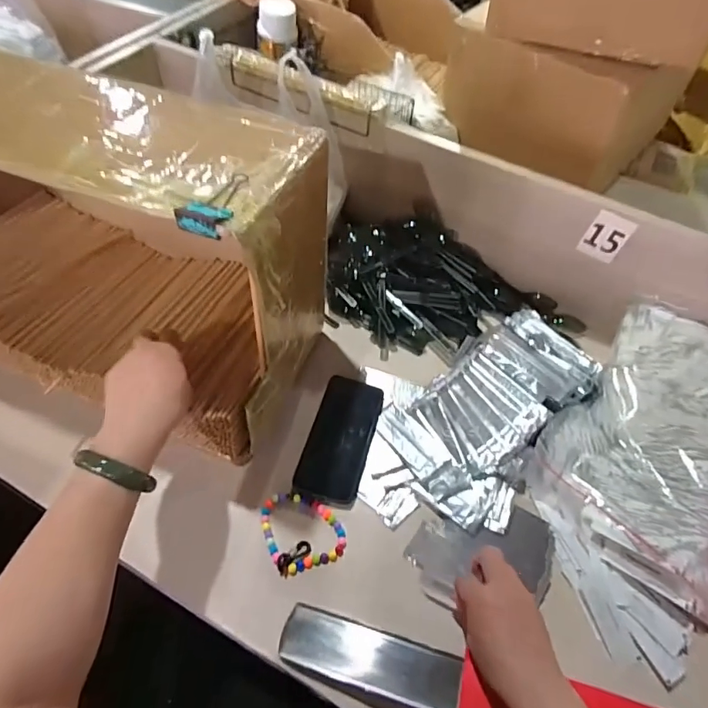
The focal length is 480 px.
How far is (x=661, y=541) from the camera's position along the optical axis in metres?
0.513

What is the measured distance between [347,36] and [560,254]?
617 millimetres

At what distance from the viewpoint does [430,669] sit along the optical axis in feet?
1.572

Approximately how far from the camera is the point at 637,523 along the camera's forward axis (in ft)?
1.709

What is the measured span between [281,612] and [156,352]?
1.010ft

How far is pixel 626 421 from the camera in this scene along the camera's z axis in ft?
1.861

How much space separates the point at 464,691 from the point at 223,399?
0.373m

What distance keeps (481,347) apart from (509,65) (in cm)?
47.3

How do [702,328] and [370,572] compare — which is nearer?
[370,572]

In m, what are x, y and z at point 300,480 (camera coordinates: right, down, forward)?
(-0.067, 0.158, 0.592)

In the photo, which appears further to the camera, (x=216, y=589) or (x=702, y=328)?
(x=702, y=328)

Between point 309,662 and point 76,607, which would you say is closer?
point 76,607

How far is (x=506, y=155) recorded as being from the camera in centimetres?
85.1

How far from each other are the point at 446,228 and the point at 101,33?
0.916 metres

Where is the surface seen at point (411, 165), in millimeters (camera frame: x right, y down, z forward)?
(86, -283, 714)

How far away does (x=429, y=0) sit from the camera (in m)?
1.081

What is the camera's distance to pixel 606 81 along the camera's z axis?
692 millimetres

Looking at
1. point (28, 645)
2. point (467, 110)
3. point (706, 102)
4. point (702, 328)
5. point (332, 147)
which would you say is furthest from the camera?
point (706, 102)

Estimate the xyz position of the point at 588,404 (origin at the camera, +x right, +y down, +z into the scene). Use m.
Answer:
(0.294, 0.063, 0.595)

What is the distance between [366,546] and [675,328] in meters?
0.496

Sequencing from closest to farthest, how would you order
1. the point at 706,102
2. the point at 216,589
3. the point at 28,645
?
the point at 28,645 < the point at 216,589 < the point at 706,102

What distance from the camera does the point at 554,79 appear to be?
2.396 feet

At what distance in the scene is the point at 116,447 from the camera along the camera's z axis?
1.358 ft
